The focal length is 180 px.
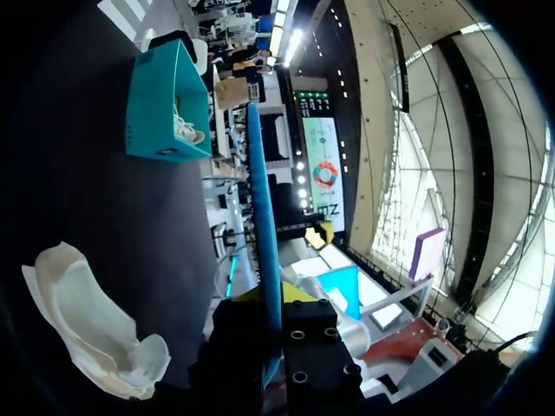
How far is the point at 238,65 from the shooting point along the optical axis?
2945mm

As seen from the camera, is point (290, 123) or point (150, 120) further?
point (290, 123)

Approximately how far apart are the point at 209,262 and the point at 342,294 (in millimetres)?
1177

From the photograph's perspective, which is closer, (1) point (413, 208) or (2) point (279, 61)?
(1) point (413, 208)

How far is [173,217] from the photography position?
561 mm

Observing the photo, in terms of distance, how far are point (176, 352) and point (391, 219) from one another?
6291 mm

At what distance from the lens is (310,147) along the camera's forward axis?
21.247ft

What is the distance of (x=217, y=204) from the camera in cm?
401.3

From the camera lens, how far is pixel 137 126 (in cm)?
29.0

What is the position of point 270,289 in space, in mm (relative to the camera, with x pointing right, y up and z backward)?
(-2, -30, -69)

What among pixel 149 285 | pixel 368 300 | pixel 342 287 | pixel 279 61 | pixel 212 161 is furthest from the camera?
pixel 279 61

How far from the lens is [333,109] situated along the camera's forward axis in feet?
20.362

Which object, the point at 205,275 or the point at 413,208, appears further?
the point at 413,208

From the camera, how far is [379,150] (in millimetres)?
5181

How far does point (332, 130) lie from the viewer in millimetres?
6349

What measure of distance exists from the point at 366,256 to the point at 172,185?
6.639m

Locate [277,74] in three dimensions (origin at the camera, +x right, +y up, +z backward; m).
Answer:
(0.059, 5.534, -5.814)

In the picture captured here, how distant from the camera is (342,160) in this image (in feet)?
21.621

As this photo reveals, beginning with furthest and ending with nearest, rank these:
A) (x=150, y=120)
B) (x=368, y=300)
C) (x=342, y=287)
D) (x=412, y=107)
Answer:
(x=412, y=107)
(x=368, y=300)
(x=342, y=287)
(x=150, y=120)

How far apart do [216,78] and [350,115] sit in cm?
541.5

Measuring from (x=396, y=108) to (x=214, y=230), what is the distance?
613.5 centimetres

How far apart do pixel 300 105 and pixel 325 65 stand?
2231 mm

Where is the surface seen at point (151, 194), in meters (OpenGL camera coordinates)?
(-0.343, 0.050, -0.422)
